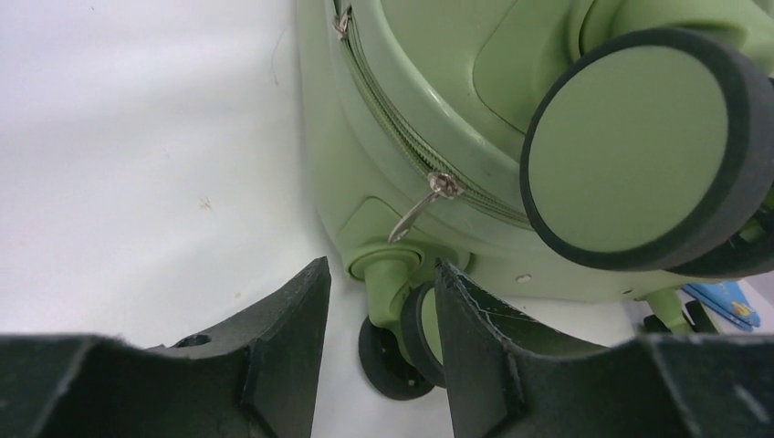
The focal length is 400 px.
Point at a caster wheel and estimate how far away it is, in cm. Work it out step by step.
Position in the image: (396, 379)
Edges: (360, 331), (413, 399)
Span in the image = sqrt((413 - 360)^2 + (399 - 331)^2) = 86 px
Physical span ≈ 4.5 cm
Distance = focal length * physical span / span in the image = 400 * 4.5 / 86 = 20.9 cm
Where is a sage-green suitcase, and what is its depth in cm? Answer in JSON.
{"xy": [541, 132], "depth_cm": 10.8}
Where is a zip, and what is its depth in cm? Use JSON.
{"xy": [453, 186], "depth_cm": 15.0}
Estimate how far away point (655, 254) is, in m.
0.079
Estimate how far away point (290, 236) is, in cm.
24.3
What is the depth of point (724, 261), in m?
0.098
